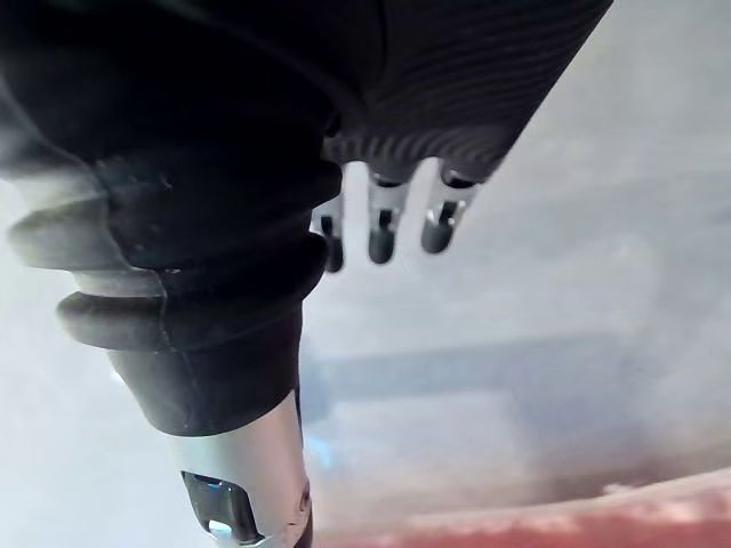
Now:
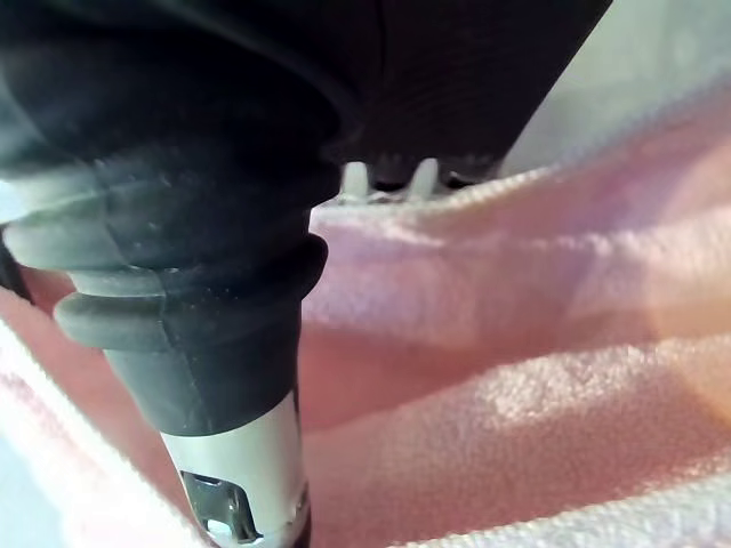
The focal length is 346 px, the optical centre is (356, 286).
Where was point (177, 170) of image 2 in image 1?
on the gripper
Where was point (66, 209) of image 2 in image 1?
on the gripper
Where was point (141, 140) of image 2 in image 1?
on the gripper
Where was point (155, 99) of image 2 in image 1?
on the gripper
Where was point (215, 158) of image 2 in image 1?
on the gripper
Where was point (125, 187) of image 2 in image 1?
on the gripper
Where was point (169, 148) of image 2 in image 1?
on the gripper
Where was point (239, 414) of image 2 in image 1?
on the gripper
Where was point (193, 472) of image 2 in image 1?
on the gripper
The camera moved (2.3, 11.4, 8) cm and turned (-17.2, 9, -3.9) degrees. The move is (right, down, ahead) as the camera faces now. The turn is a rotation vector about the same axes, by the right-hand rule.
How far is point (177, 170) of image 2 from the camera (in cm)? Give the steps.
Same point in image 1: it moves with the camera, so can't triangulate
Depth ≈ 4.6 cm
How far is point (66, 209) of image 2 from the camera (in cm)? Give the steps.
Same point in image 1: it moves with the camera, so can't triangulate
Depth ≈ 5.0 cm
